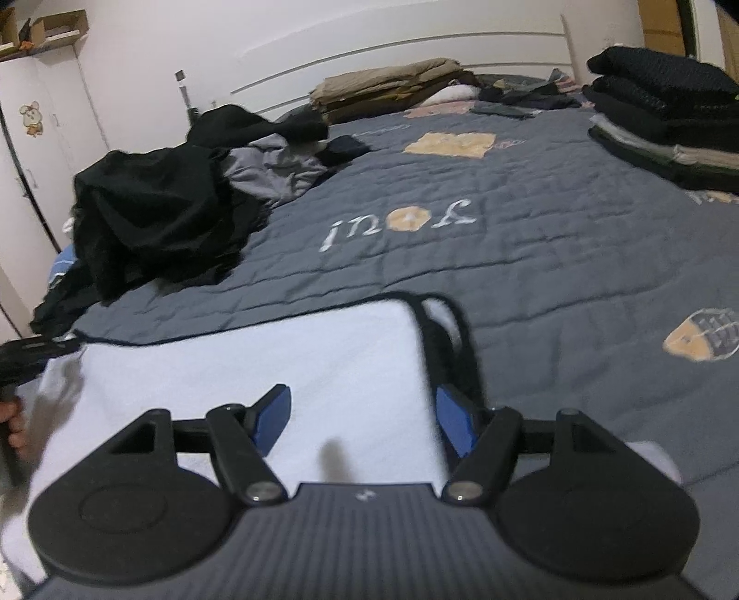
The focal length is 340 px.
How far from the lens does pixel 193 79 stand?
57.24 inches

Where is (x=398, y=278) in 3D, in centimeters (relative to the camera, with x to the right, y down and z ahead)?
(3.5, -3.2, 34.6)

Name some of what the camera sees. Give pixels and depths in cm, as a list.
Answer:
- grey quilt (531, 259): 31.7 cm

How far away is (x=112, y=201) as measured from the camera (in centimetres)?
37.8

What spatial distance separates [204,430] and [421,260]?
0.307 meters

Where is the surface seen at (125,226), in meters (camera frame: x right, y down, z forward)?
(-0.342, -0.119, 0.396)

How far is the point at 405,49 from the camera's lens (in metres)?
1.235

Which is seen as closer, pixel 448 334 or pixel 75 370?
pixel 448 334

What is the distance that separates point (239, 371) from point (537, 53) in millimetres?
1774

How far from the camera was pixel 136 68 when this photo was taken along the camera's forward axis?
1.378 metres

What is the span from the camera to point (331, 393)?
0.212 m

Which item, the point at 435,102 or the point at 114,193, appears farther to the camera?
the point at 435,102

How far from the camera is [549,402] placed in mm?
198

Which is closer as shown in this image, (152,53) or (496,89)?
(496,89)

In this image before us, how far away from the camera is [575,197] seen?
38.4 centimetres

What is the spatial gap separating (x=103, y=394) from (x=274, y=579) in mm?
330

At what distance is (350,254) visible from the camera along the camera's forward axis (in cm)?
40.3

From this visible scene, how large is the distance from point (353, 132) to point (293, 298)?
0.842 metres
